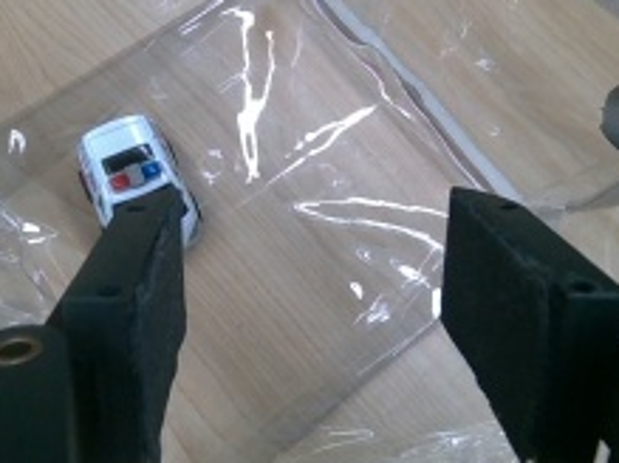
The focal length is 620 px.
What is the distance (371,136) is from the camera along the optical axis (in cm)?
30.7

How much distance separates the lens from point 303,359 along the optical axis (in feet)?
0.901

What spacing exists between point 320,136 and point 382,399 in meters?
0.126

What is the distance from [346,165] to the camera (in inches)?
11.83

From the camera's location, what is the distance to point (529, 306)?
0.257 ft

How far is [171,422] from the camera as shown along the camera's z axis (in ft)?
0.849

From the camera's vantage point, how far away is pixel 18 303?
25.8 centimetres

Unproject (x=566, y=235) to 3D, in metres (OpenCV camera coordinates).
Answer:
(0.125, 0.002, 0.311)

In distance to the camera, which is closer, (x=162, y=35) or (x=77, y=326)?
(x=77, y=326)

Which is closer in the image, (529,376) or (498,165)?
(529,376)

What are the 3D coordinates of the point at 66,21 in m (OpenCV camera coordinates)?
(-0.122, -0.106, 0.293)

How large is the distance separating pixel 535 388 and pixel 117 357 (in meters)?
0.050

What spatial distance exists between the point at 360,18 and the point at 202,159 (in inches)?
4.57

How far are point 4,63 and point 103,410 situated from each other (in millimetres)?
264

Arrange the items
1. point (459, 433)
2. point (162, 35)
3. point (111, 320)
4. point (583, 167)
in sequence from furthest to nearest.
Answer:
point (583, 167) > point (162, 35) > point (459, 433) > point (111, 320)

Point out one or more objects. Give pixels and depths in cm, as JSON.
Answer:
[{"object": "car", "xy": [137, 176], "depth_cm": 24.0}]

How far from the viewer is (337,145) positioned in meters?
0.302

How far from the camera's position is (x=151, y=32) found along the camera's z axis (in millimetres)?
299
